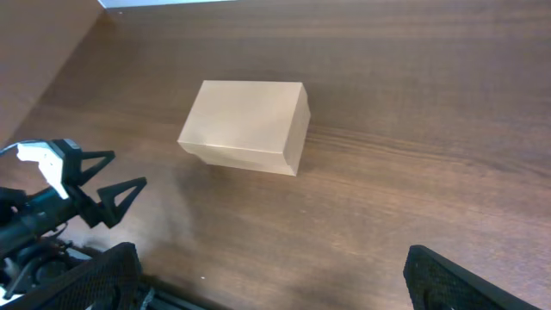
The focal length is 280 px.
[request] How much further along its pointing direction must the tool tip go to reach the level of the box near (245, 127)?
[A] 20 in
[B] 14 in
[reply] B
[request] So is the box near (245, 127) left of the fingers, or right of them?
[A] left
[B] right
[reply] A
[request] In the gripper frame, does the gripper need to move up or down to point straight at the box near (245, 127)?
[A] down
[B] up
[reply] A
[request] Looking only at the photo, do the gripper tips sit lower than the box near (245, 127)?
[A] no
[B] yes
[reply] B
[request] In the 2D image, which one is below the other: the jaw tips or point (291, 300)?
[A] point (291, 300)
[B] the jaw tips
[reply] A
